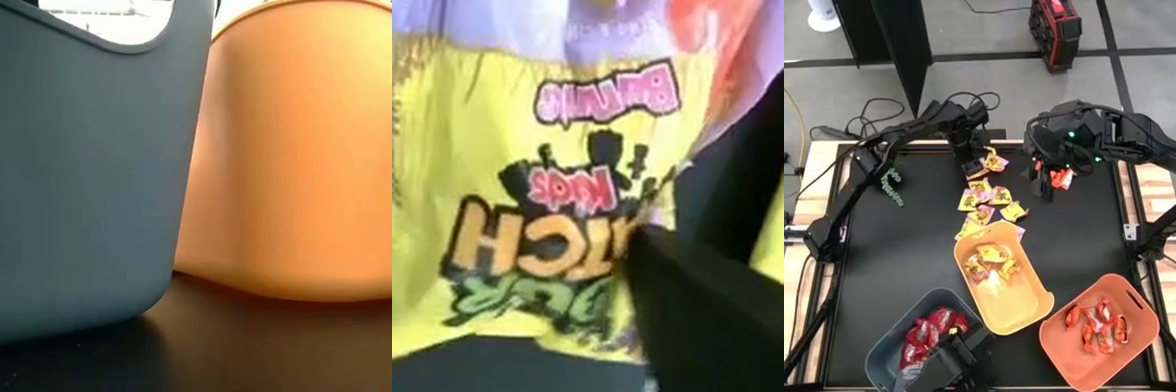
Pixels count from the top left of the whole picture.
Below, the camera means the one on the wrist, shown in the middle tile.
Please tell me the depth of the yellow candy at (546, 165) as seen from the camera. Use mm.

approximately 95 millimeters

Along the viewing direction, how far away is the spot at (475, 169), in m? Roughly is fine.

approximately 0.09 meters

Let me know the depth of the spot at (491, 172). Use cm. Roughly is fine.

approximately 9 centimeters

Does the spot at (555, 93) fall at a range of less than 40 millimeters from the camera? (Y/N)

N

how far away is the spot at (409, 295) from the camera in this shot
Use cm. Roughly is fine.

approximately 10 centimeters

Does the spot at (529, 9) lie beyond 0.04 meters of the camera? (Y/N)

Y

